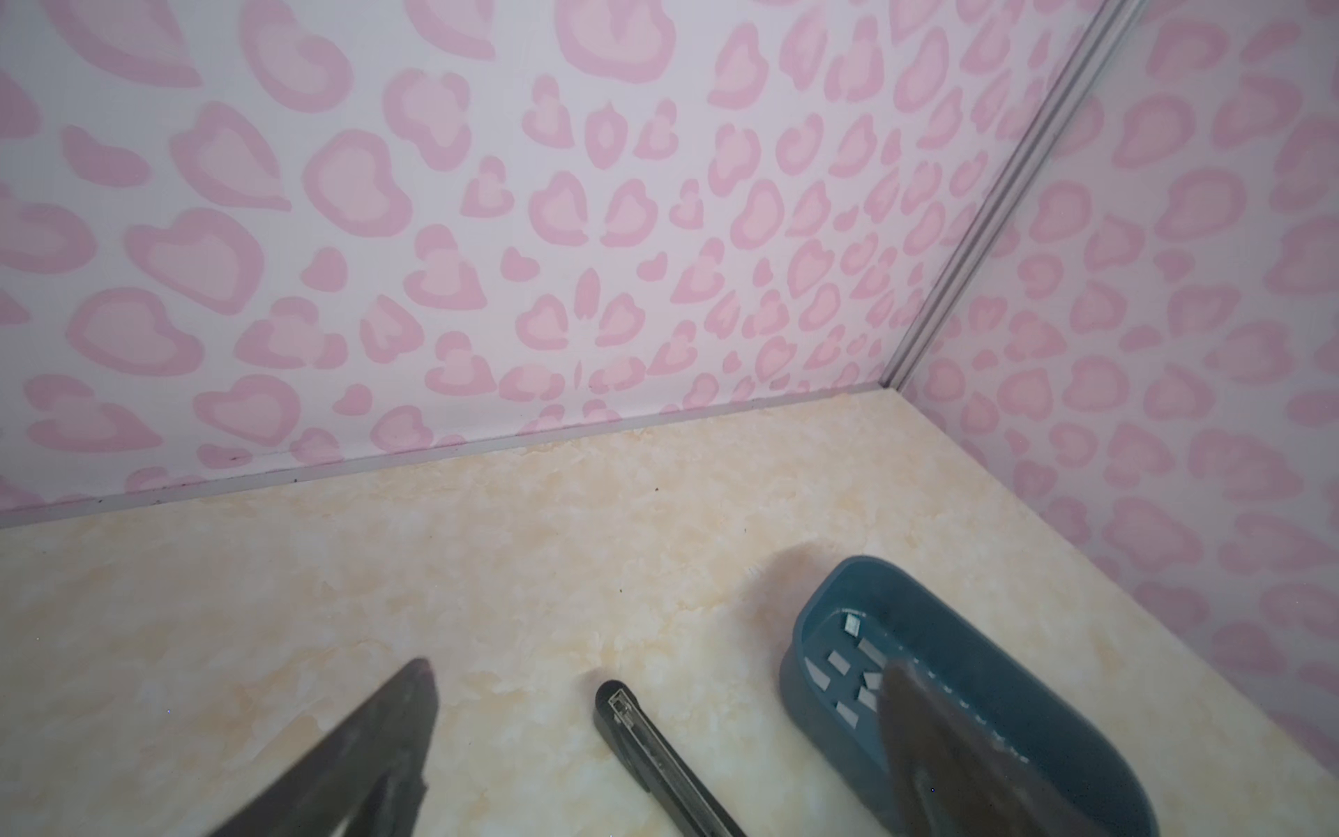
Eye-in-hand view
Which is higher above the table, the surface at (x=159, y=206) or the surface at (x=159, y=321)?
It's the surface at (x=159, y=206).
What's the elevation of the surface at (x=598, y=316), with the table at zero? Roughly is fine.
Its height is 129 mm.
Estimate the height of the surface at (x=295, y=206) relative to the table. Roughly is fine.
Its height is 225 mm.
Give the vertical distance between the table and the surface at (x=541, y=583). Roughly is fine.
Its height is 0 mm.
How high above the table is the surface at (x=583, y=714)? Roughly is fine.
It's 0 mm up.
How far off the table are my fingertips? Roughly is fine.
I'd estimate 288 mm.
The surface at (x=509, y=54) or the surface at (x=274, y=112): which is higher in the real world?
The surface at (x=509, y=54) is higher.
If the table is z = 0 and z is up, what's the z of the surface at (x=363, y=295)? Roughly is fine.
Its height is 157 mm.
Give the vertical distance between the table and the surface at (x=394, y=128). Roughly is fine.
Its height is 282 mm.
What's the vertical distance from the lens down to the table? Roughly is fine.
The camera is at 385 mm.
